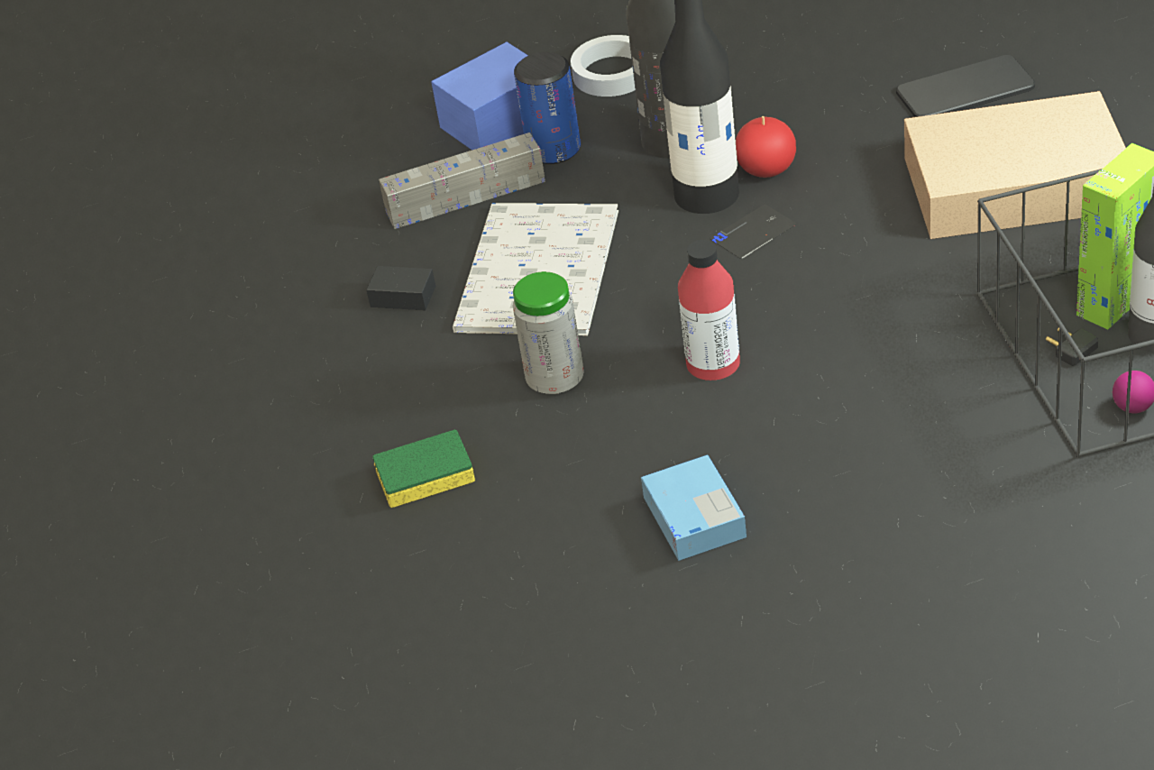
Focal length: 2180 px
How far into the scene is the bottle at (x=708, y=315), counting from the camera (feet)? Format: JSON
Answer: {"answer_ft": 7.3}
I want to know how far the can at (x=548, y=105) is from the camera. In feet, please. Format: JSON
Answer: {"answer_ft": 8.4}
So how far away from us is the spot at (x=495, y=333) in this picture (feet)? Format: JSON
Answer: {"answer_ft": 7.9}
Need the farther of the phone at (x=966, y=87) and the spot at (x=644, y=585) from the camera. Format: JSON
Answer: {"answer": "phone at (x=966, y=87)"}
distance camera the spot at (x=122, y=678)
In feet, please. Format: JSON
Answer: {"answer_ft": 6.8}
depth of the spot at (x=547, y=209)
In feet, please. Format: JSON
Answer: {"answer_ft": 8.3}
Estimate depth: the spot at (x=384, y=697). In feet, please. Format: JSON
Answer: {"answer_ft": 6.7}
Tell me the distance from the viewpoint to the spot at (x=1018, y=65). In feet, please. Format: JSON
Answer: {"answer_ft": 8.7}
